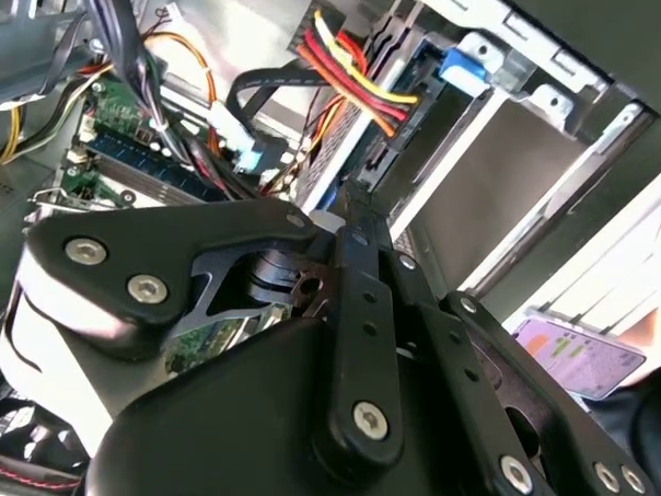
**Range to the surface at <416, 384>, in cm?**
8.5

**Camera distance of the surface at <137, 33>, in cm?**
18.7

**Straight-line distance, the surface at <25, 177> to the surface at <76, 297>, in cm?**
31.7

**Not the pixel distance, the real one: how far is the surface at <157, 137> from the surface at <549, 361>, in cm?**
43.2

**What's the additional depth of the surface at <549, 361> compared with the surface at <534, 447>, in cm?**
36.1

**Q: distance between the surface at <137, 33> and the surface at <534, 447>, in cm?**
21.0

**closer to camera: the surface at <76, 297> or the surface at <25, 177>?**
surface at <76, 297>

